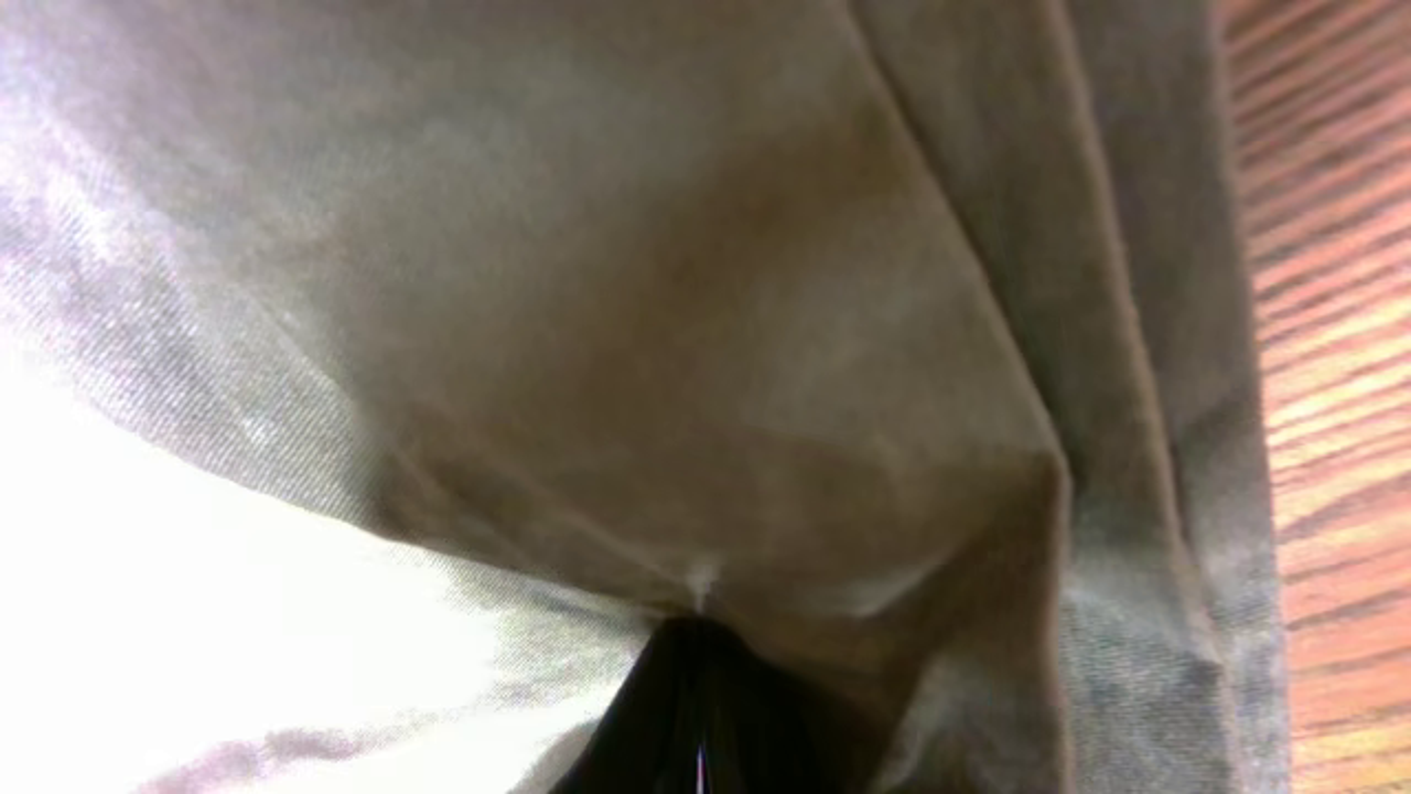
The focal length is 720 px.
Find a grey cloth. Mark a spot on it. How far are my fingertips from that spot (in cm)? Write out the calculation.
Where the fingertips would meet: at (697, 657), depth ≈ 9.5 cm
Grey cloth: at (644, 294), depth ≈ 6.8 cm
Forward = object depth - fingertip depth = 6.8 - 9.5 = -2.7 cm
Right of the fingertips ≈ -0.5 cm
Down from the fingertips ≈ -4.4 cm
Total distance = √(forward² + right² + down²) = √((-2.7)² + (-0.5)² + (-4.4)²) = 5.2 cm
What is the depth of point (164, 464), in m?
0.085
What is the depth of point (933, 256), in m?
0.064
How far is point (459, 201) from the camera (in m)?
0.066
